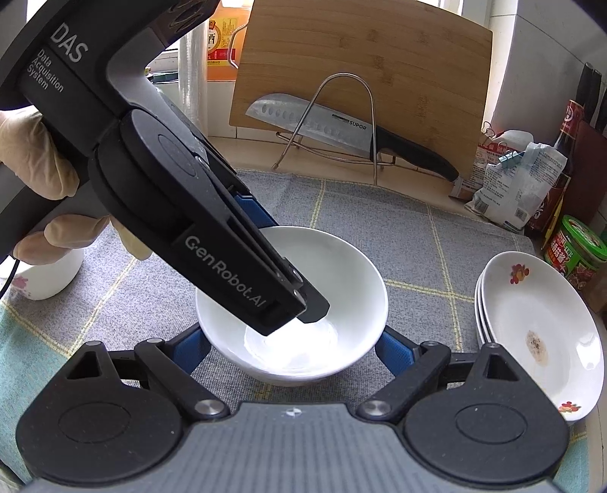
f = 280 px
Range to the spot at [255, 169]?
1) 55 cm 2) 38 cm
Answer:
2) 38 cm
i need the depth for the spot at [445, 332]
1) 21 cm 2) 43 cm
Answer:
1) 21 cm
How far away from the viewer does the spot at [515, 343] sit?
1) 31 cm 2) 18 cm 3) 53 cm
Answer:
2) 18 cm
